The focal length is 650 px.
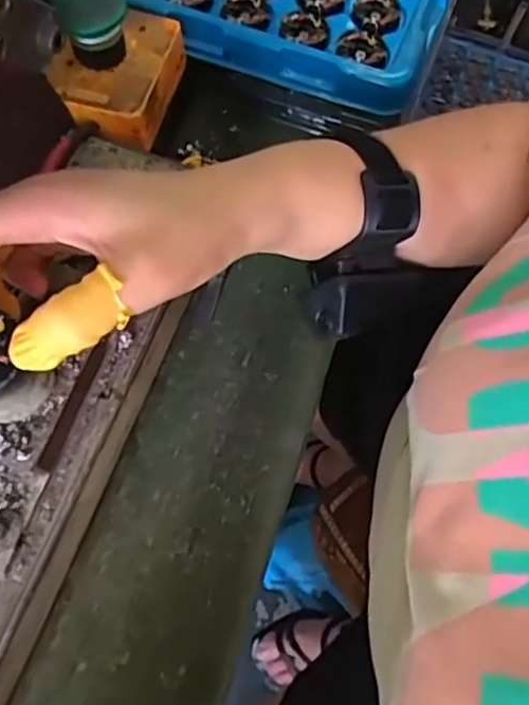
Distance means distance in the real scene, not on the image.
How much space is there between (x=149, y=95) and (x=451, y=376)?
8.83 inches

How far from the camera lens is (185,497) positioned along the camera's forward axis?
350mm

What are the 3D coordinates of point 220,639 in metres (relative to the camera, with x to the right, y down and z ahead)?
(-0.019, 0.131, 0.330)

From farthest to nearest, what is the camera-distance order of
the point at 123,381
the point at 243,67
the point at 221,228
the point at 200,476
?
the point at 243,67 > the point at 200,476 > the point at 123,381 > the point at 221,228

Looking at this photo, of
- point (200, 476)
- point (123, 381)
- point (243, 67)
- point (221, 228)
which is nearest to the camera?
point (221, 228)

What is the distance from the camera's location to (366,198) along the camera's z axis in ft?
0.973

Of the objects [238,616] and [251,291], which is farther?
[251,291]

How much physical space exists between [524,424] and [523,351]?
0.091ft

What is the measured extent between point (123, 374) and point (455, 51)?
2.273ft

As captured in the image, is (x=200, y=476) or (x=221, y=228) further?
(x=200, y=476)

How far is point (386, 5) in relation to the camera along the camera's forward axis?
15.56 inches

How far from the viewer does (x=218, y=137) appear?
424 mm

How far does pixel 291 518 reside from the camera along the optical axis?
95.4 cm

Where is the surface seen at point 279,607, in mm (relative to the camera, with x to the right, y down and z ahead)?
(27, 377, 1056)

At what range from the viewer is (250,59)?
0.383 m

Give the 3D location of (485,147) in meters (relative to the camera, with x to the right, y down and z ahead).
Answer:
(0.117, -0.108, 0.324)

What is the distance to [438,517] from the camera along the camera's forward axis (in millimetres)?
281

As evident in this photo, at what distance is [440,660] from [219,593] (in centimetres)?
11.6

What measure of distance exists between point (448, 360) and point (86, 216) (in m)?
0.163

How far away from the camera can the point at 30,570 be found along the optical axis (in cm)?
29.4

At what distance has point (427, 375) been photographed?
0.301m

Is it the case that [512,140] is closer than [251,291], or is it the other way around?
[512,140]

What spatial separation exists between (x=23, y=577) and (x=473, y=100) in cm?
73.7
